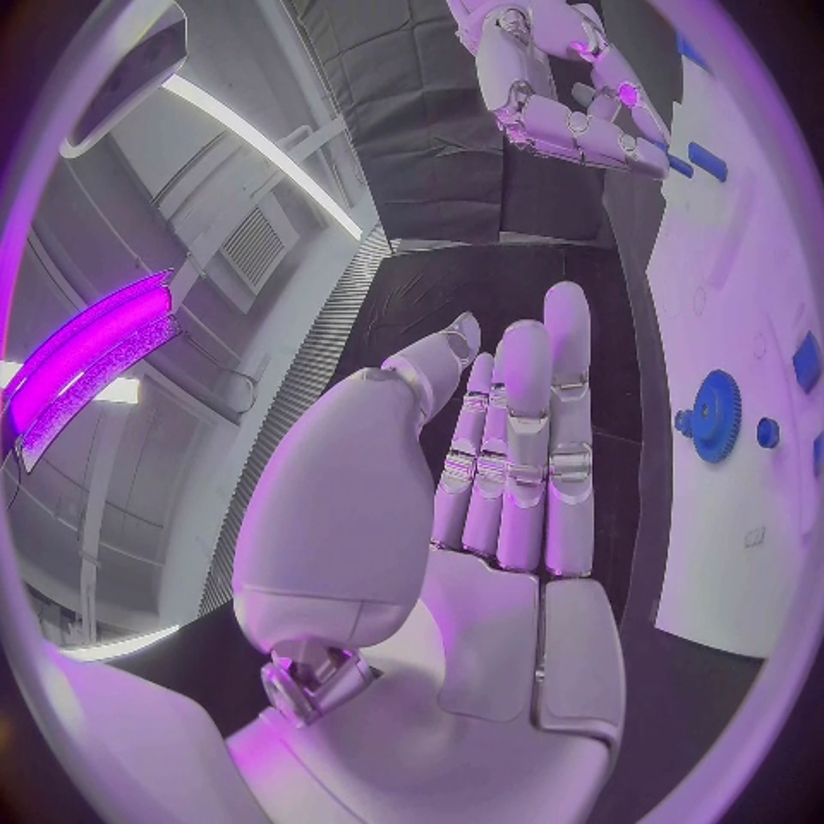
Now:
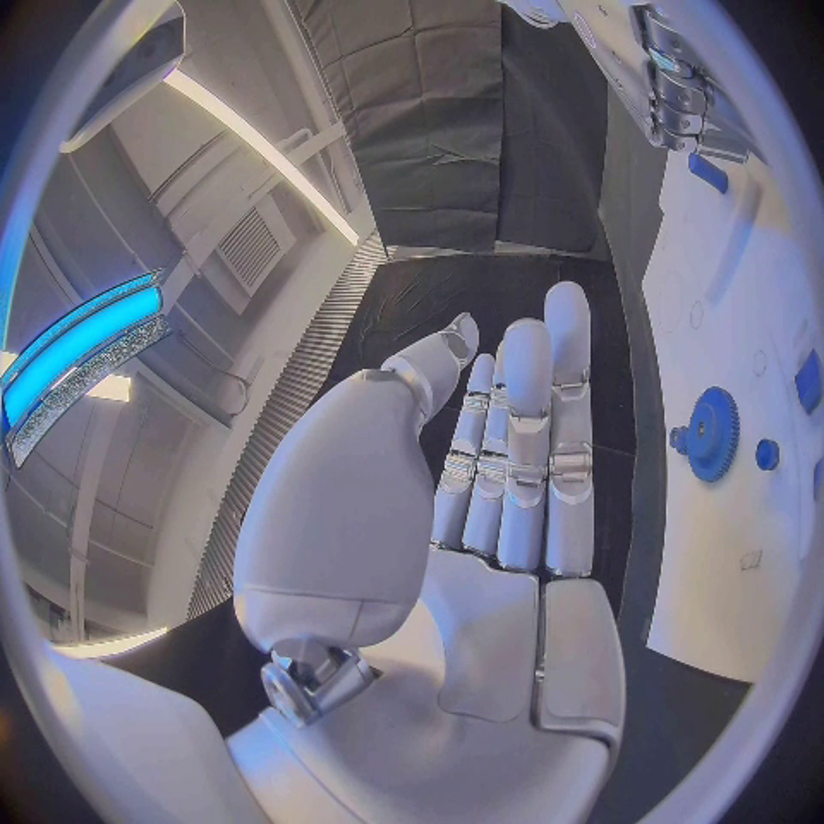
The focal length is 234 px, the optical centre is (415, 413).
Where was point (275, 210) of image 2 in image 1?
[277, 208]
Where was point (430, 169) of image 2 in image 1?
[432, 161]
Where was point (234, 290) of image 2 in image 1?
[239, 290]
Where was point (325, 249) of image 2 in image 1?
[329, 245]
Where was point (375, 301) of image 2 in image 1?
[380, 295]
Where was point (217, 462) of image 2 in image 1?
[226, 460]
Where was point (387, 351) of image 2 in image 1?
[391, 346]
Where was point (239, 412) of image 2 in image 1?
[247, 410]
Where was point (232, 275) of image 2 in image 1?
[237, 274]
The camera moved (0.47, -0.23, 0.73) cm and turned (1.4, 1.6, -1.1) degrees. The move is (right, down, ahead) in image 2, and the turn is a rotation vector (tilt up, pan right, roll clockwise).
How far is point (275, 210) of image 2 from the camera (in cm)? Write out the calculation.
In image 1: (277, 208)
Lens distortion: too large to triangulate
Depth by eye: about 129.6 cm
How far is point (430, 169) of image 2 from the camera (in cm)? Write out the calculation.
In image 1: (432, 161)
Lens distortion: small
With the camera's turn undone = (432, 161) rotated by (-1.4, -1.6, 1.1) degrees = (430, 174)
Shift in y = 174 - 169 = 5 px, too small to triangulate
Depth by eye: about 90.6 cm
